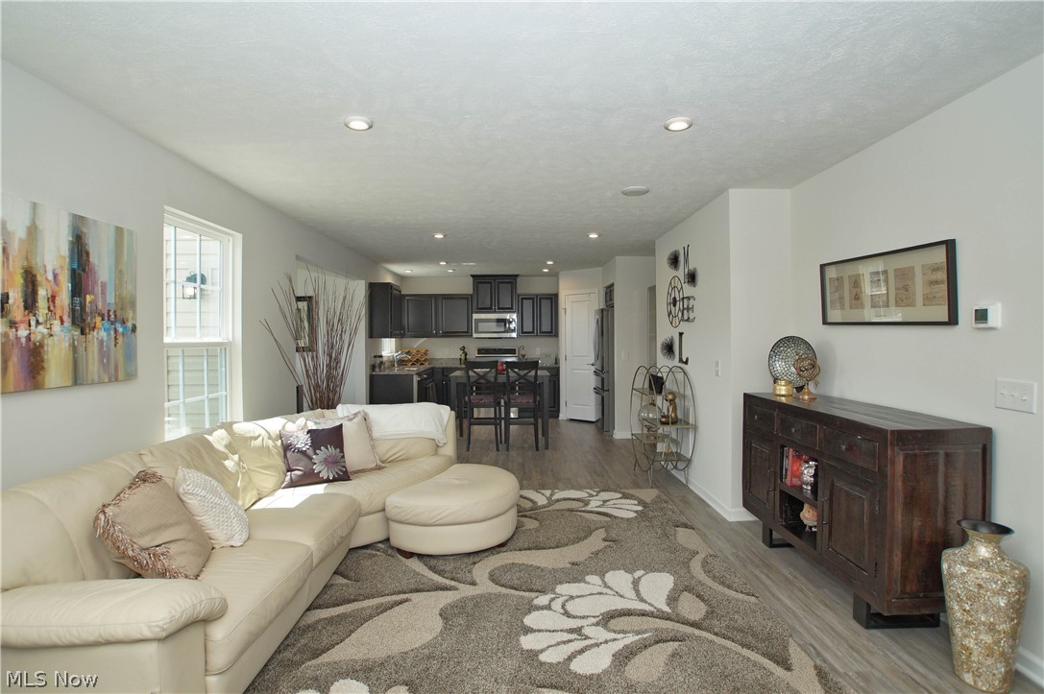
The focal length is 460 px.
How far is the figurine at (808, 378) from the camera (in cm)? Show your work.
Edges: (805, 355), (811, 400)
True size ≈ 29.0 cm
Apparent size = √((811 - 805)² + (400 - 355)²) = 45 px
Depth = focal length · true size / apparent size = 460 · 29.0 / 45 = 296.4 cm
